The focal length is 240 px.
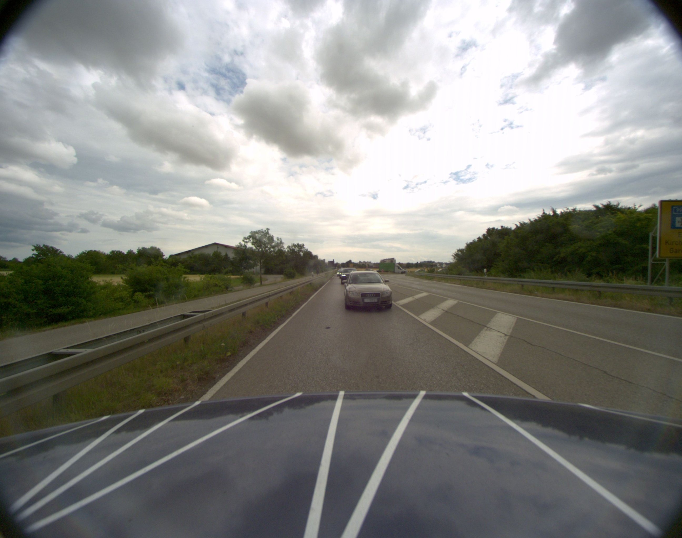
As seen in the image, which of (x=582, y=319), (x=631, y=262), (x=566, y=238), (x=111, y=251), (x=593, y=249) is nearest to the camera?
(x=582, y=319)

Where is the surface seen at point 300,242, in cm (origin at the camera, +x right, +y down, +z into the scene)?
(-1116, -764, 6372)

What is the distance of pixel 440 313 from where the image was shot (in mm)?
8366

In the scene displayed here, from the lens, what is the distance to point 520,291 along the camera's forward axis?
1311 centimetres

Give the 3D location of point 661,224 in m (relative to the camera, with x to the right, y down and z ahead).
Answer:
(10.91, -1.60, 8.18)

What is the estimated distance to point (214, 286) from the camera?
17.9 meters

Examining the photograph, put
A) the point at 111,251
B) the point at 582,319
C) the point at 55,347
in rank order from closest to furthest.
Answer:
the point at 55,347 < the point at 582,319 < the point at 111,251

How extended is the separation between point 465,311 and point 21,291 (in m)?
14.4

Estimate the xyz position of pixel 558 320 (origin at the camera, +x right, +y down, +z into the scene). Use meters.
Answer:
(6.31, 1.42, 7.01)

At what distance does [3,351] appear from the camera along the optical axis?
5398 mm

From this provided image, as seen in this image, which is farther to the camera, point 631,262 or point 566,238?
point 566,238

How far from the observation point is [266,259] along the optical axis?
87.7 ft

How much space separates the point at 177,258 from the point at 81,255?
24.0 meters

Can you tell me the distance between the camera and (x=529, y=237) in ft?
70.7

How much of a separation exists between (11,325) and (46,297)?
1.05 m

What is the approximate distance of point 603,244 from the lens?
1615 cm

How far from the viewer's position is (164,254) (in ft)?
212

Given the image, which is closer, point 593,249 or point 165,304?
point 165,304

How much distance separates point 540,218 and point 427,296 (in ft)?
64.8

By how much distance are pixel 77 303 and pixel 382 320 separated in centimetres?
1029

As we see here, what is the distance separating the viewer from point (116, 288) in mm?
10218

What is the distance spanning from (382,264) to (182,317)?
62.0 meters

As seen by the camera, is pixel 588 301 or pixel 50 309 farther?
pixel 588 301
